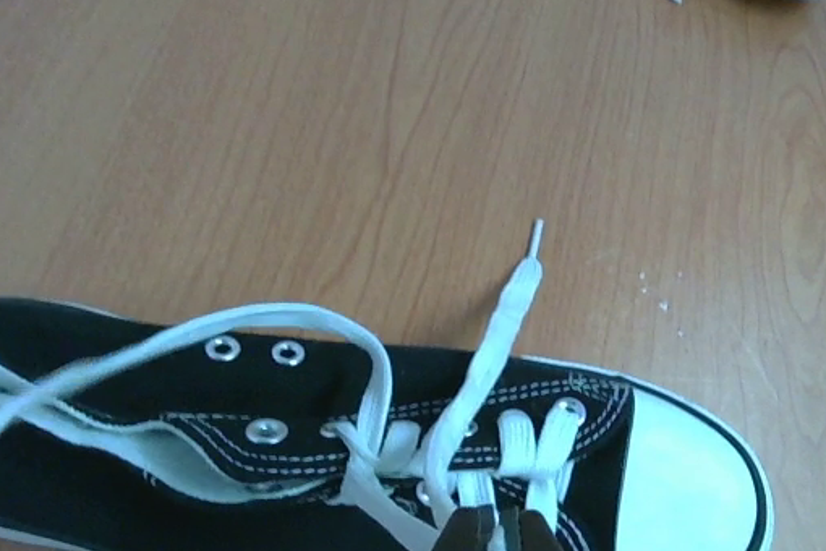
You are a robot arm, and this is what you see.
If the camera were level and pointing due north, would the shoe located at [285, 472] be toward the east or west?
West.

The metal eyelet located at [221, 349] never gets reached by a sideways scan starting at the image centre if the scan goes which way, left or right?
Right.

In a left-to-right mirrored copy of this picture, which half holds the shoe located at [285, 472]: left or right?
Right.

If x were measured rightward from the left edge, which of the metal eyelet located at [221, 349] and the image centre would have the higher x, the centre or the object?
The centre.

